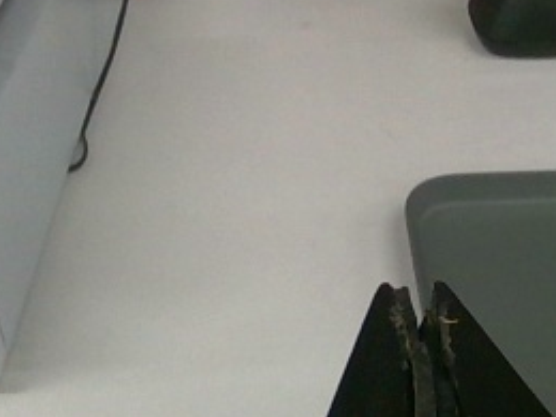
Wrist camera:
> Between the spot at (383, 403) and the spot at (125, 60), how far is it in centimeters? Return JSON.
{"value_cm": 60.0}
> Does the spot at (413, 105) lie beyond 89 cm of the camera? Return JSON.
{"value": false}
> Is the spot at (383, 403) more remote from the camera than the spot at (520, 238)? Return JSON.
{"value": false}
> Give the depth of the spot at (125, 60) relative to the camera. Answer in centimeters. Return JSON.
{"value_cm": 65.2}
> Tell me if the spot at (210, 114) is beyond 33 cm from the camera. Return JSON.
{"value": true}
